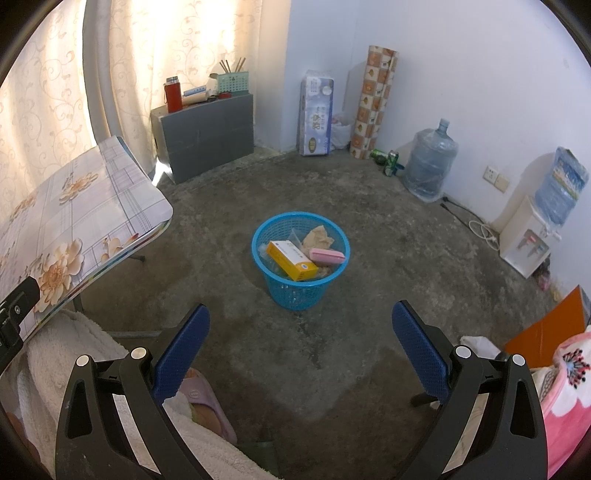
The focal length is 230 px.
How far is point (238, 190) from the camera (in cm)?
106.1
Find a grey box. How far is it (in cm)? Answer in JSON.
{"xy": [207, 140], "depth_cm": 104.3}
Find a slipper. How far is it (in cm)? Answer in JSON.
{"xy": [207, 403], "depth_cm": 41.3}
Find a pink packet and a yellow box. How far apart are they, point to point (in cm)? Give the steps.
Pink packet: at (327, 256), depth ≈ 53.6 cm
Yellow box: at (292, 260), depth ≈ 50.6 cm
Gap across the image ≈ 8.2 cm
Depth gap = 53.6 - 50.6 = 3.0 cm
Distance = √(gap across the image² + depth gap²) = √(8.2² + 3.0²) = 8.7 cm
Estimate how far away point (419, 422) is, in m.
0.440
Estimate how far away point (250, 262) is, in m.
0.781
